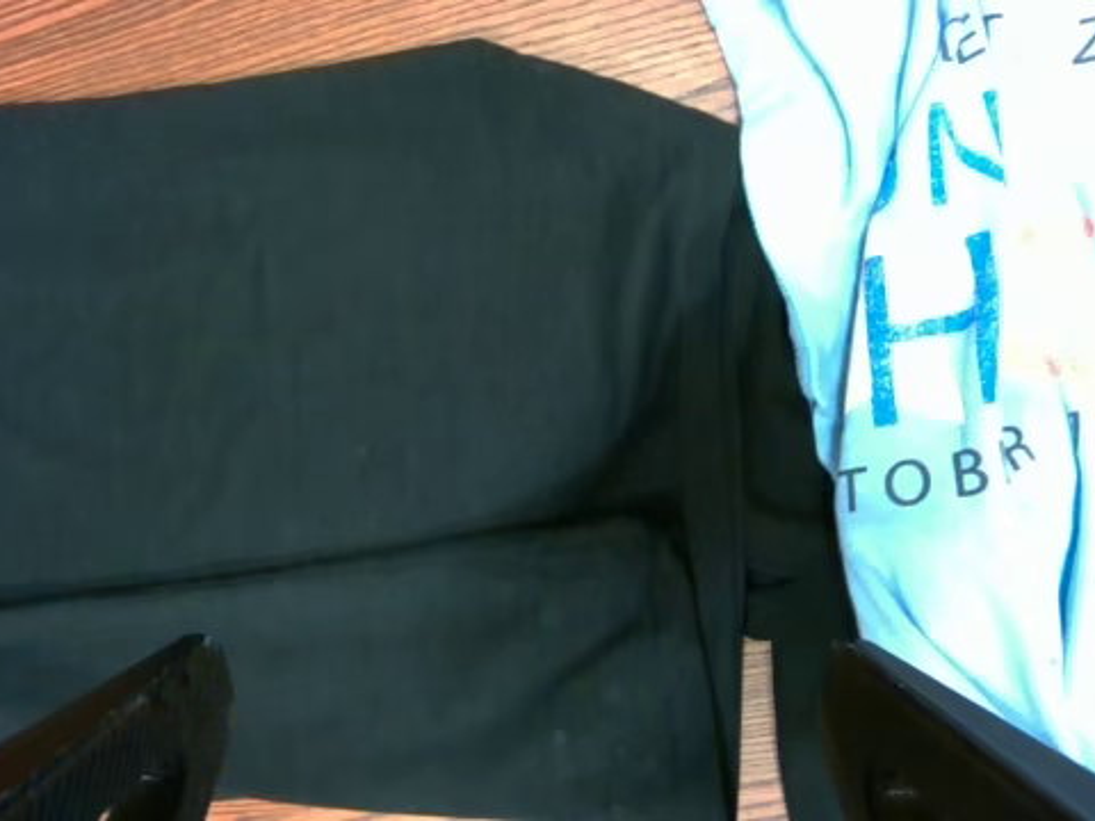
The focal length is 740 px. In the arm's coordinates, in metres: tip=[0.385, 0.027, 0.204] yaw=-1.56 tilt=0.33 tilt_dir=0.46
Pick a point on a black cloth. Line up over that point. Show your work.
Black cloth: pixel (297, 354)
Going straight down, the gripper lands at: (601, 428)
Gap right in the picture ≈ -0.132 m
Gap up in the picture ≈ 0.026 m
Picture right, in the arm's axes = (cos(yaw), sin(yaw)) = (cos(-1.56), sin(-1.56)) = (0.011, -1.000)
Picture up, in the arm's axes = (-sin(yaw), cos(yaw)) = (1.000, 0.011)
Move = gap right × picture right + gap up × picture up = -0.132 × (0.011, -1.000) + 0.026 × (1.000, 0.011) = (0.025, 0.132) m
New position = tip + move = (0.385, 0.027) + (0.025, 0.132) = (0.410, 0.159) m
Distance to move = √(0.025² + 0.132²) = 0.134 m
Lined up before moving (within 0.02 m)? 0.134 ≥ 0.02, so no
